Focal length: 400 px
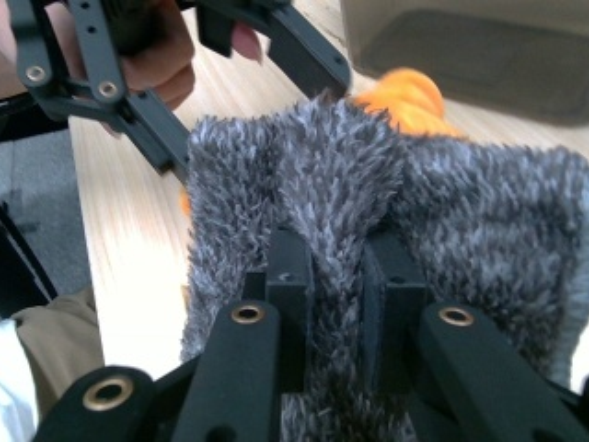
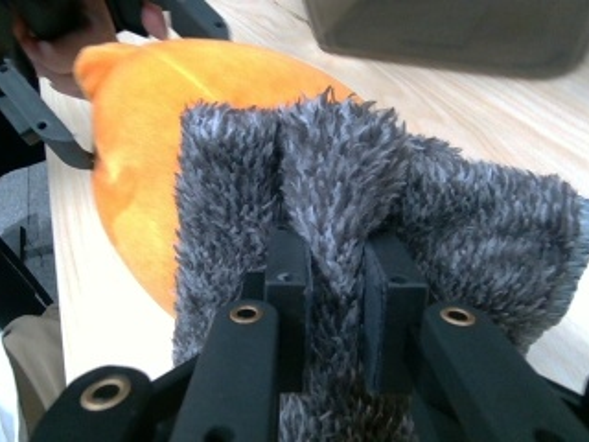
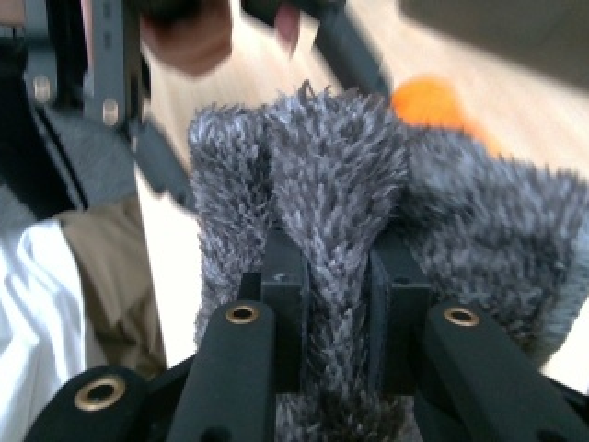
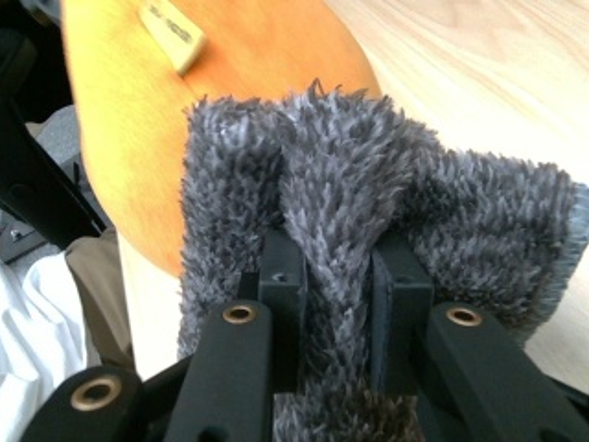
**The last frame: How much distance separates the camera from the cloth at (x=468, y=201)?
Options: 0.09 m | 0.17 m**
0.09 m

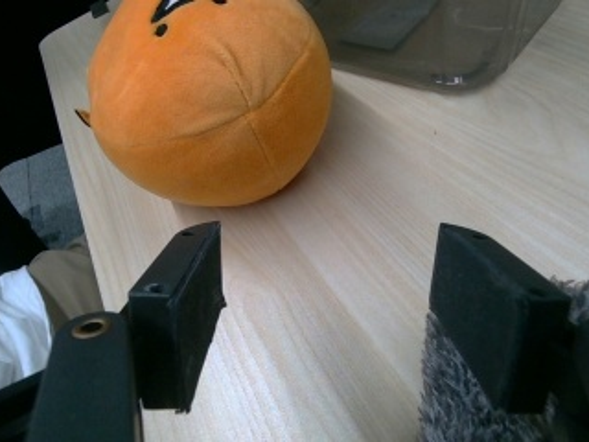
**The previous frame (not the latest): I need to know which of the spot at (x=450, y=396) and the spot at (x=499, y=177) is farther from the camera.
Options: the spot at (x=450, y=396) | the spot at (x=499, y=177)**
the spot at (x=499, y=177)

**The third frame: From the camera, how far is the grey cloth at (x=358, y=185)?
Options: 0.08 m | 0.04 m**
0.08 m

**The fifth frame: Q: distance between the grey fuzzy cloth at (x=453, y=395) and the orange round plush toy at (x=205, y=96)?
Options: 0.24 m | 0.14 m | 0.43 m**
0.14 m

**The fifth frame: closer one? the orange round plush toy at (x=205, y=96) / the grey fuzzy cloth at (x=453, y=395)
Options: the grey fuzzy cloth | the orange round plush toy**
the grey fuzzy cloth

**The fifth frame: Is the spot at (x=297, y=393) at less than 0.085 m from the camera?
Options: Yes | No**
No

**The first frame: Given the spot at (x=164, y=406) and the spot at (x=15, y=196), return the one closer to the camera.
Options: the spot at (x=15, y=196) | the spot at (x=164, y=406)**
the spot at (x=164, y=406)

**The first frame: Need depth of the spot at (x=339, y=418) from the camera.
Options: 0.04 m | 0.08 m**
0.08 m

